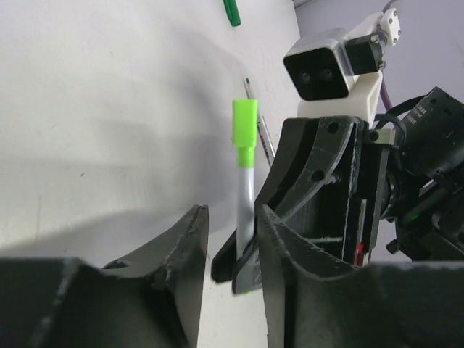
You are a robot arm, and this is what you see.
How far is the green cap located at column 245, row 108 from me, looking through this camera, in metres? Answer: 0.143
Give me the side offset to the green cap located at column 245, row 108, measured from the fingertips. Answer in metres. Answer: right by 0.006
